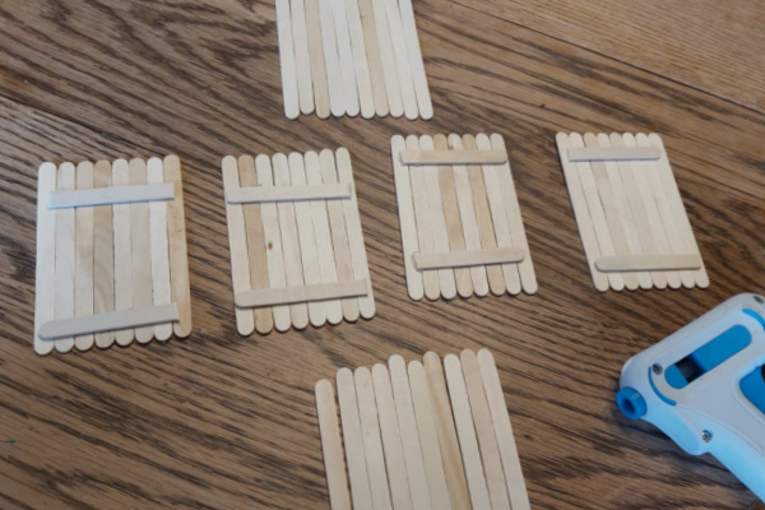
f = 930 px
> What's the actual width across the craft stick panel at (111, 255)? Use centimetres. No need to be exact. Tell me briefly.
It's about 8 cm across.
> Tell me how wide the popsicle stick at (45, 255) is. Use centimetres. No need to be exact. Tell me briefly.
Somewhere near 1 cm.
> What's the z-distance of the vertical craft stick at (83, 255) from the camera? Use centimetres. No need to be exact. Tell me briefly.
52 cm from the camera.
